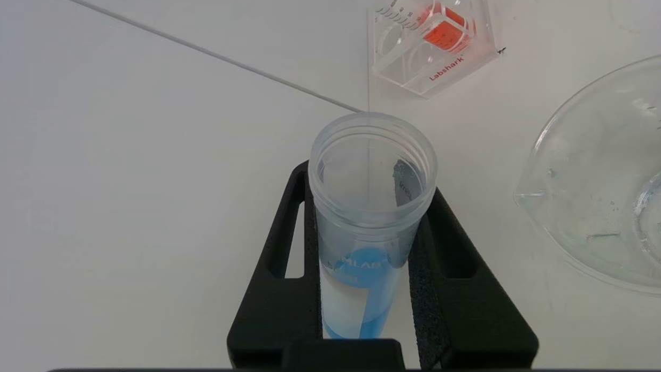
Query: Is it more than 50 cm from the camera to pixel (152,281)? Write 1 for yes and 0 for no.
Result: 0
